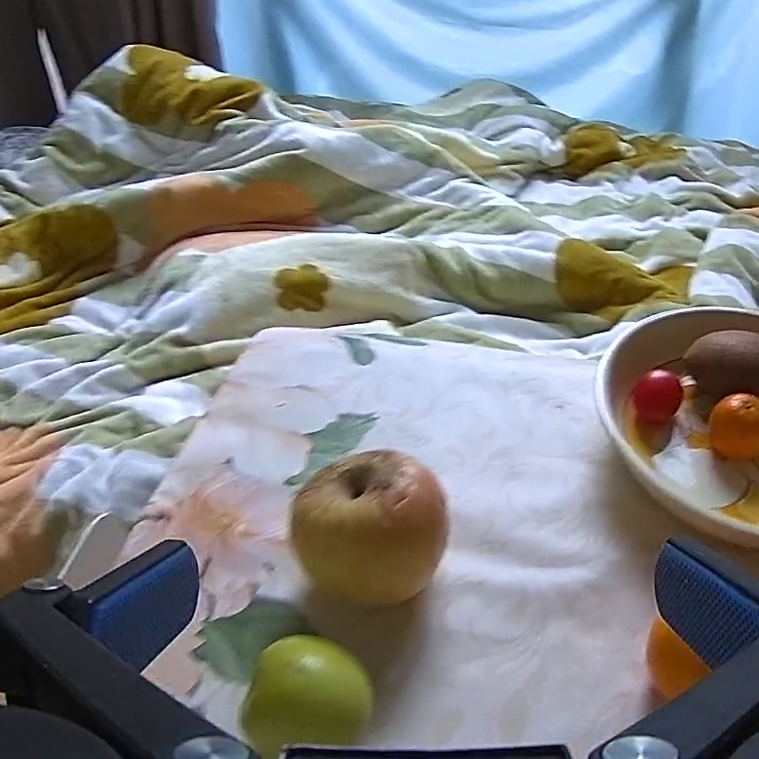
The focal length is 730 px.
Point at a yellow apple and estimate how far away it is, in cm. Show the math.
Position in the image: (369, 527)
Endpoints: (289, 528), (449, 528)
Apparent size = 449 - 289 = 160 px
Actual size: about 6.7 cm
Depth = focal length * actual size / apparent size = 730 * 6.7 / 160 = 30.6 cm
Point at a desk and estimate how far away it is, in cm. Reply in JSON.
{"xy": [523, 481], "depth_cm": 37.7}
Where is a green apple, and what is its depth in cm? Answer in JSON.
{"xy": [308, 691], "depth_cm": 24.0}
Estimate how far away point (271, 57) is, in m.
1.530
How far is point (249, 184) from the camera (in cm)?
92.2
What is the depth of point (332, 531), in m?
0.289
